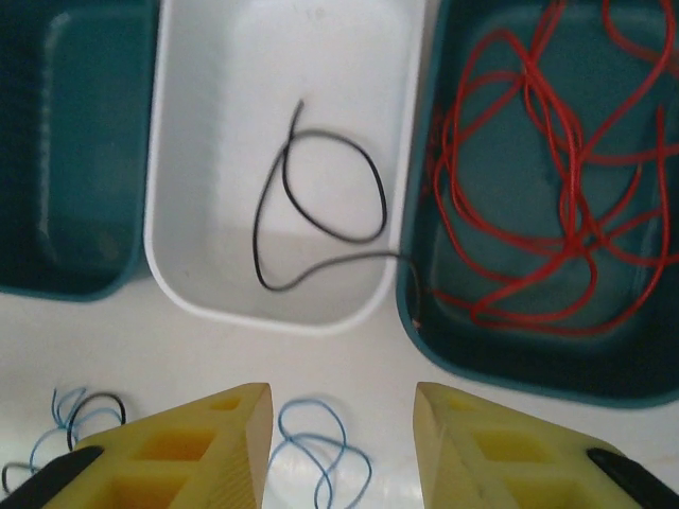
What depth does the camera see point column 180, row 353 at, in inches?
13.4

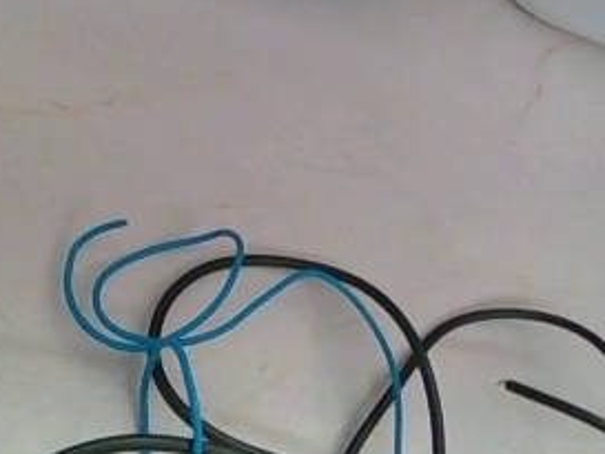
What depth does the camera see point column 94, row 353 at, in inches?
8.4

